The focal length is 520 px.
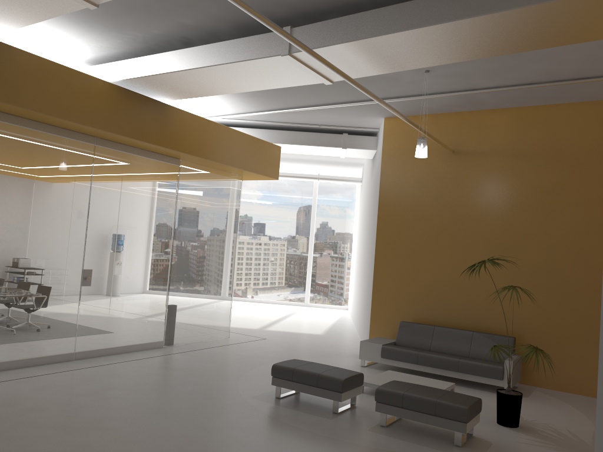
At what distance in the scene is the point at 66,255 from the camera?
7419mm

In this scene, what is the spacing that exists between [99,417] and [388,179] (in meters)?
6.50

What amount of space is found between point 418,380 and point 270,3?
5.26 meters

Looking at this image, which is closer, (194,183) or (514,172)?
(514,172)

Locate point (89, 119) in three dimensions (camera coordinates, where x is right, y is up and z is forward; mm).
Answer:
(-2879, 1449, 7082)

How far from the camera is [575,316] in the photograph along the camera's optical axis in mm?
7969

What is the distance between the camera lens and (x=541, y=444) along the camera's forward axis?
17.9ft

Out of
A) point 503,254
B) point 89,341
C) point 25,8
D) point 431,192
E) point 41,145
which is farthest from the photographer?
point 431,192

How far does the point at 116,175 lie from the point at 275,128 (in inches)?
170

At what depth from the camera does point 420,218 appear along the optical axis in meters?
9.41

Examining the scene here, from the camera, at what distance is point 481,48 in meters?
5.42

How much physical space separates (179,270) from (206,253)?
0.74 metres

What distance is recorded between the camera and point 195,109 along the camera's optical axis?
410 inches

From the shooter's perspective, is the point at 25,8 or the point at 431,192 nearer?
the point at 25,8

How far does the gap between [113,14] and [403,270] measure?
20.4ft

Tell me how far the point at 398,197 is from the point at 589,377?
418cm

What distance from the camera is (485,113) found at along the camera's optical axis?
896cm

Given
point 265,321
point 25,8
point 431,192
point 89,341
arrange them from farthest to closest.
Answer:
point 265,321 > point 431,192 > point 89,341 > point 25,8

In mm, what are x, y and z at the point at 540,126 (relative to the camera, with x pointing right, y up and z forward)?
(3870, 1608, 8464)

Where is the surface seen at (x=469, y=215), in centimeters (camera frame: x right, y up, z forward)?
(287, 19, 895)

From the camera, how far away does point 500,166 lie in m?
8.75

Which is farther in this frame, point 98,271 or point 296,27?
point 98,271

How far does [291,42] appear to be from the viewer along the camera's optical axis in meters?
4.89
